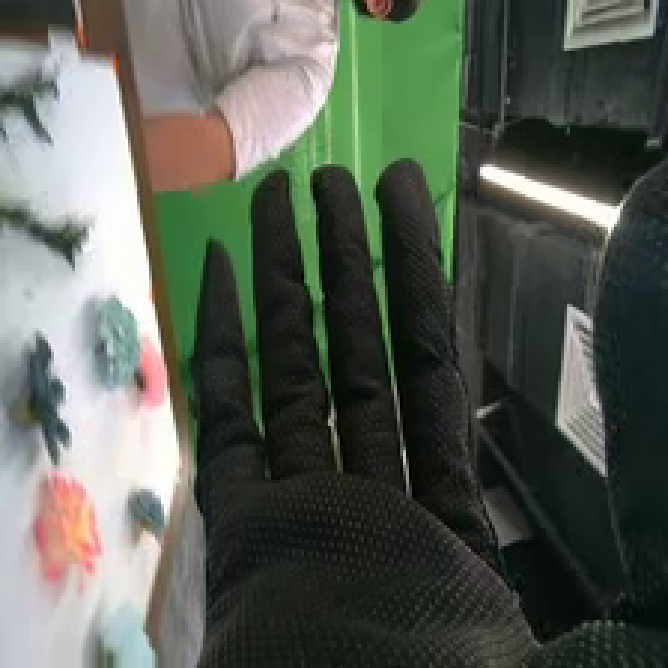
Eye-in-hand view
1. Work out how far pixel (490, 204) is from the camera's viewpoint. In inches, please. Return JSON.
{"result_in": 96.5}
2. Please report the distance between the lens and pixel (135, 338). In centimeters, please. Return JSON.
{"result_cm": 29.2}
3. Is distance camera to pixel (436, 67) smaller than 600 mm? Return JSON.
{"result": false}
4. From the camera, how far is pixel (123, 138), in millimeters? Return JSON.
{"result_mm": 376}
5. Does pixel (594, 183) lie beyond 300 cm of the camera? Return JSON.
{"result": false}
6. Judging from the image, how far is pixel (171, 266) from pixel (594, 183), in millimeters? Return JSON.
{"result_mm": 2119}
